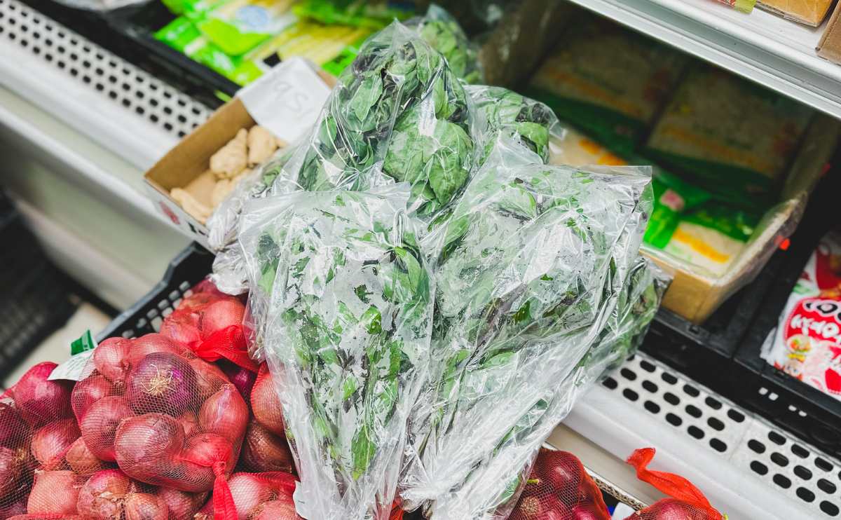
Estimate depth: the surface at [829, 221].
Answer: 1.065m
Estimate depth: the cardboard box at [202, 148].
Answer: 1.038m
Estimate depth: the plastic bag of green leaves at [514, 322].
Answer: 0.772m
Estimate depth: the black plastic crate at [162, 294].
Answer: 0.952m
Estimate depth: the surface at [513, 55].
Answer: 1.228m
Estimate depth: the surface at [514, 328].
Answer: 0.775m
